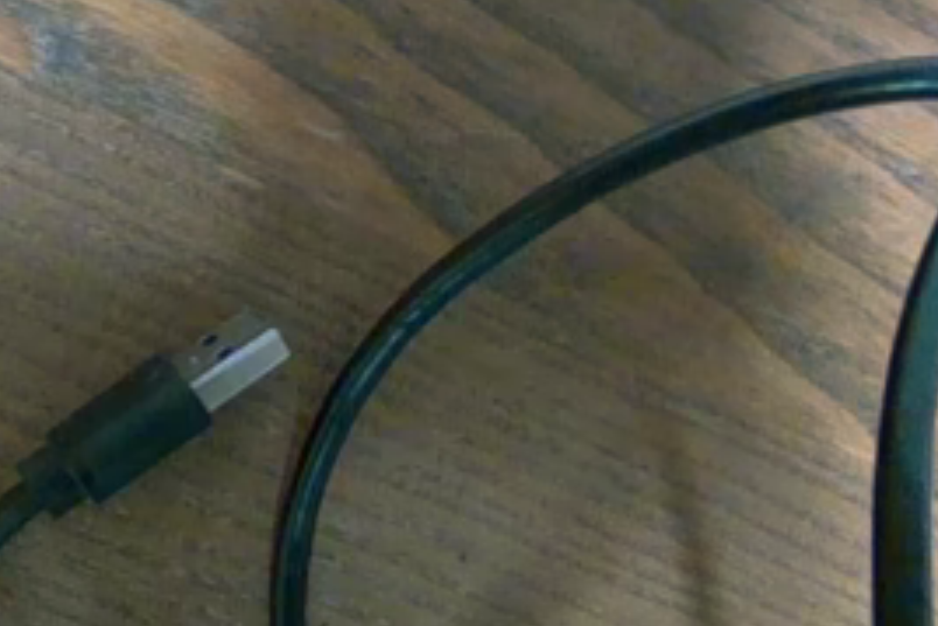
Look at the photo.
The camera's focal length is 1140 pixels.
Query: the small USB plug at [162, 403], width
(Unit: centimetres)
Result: 1.1 centimetres
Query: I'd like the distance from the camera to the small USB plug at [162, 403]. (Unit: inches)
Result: 5.7 inches
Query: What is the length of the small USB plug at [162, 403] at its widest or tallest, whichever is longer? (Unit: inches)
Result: 1.4 inches
